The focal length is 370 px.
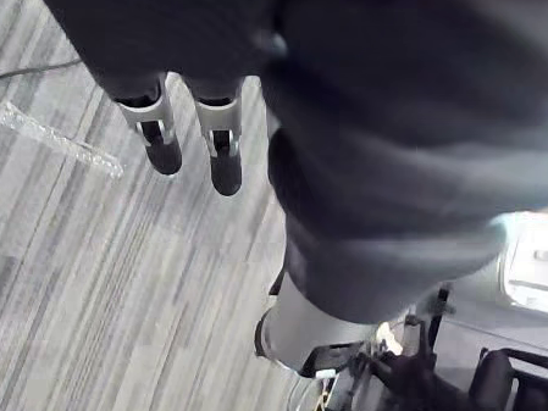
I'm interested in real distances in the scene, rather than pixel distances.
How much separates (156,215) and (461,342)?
1610mm

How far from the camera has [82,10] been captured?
0.069 m

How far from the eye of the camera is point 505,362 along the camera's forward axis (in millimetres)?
1335

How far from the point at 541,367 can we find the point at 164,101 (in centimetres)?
181.5

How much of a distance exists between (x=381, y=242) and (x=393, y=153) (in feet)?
0.076

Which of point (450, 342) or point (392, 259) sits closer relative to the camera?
point (392, 259)

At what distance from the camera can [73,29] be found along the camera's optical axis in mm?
75

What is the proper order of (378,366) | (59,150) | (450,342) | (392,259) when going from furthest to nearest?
1. (450,342)
2. (378,366)
3. (59,150)
4. (392,259)

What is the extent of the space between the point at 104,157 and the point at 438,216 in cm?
70.8

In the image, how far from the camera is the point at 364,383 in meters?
1.529

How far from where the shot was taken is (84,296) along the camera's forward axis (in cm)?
67.9

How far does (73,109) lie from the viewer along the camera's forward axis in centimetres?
63.7

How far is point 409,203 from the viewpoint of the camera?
7.2cm

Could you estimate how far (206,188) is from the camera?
2.842 feet

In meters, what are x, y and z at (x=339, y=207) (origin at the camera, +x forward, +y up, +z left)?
(0.078, -0.001, -0.014)

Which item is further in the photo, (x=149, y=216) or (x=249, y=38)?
(x=149, y=216)

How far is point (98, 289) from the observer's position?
0.699m

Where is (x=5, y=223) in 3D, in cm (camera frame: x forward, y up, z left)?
(57.6, -3.0, 42.0)

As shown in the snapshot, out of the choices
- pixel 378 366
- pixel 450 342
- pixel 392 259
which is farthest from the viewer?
pixel 450 342

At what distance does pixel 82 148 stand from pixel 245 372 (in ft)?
2.299

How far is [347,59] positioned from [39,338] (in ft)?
2.461

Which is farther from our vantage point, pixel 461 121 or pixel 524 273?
pixel 524 273

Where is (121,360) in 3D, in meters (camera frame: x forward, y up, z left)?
(0.748, -0.325, 0.319)
